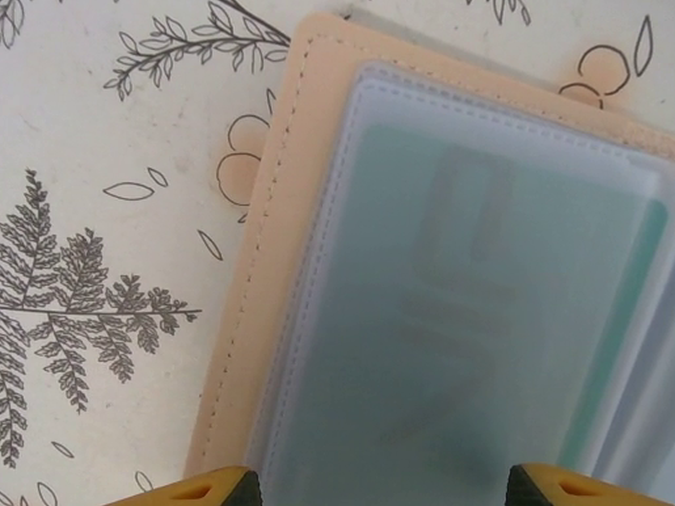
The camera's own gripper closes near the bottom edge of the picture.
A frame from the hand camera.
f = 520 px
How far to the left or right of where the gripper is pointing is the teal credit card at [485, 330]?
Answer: Right: 0.018 m.
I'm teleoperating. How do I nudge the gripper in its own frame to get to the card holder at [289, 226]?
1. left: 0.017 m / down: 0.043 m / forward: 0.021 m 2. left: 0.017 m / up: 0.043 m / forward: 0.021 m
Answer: 2. left: 0.017 m / up: 0.043 m / forward: 0.021 m
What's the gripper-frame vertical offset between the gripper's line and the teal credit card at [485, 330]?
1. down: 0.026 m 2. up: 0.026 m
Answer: 2. up: 0.026 m
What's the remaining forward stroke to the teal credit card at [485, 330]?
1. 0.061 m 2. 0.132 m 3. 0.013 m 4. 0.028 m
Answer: 3. 0.013 m
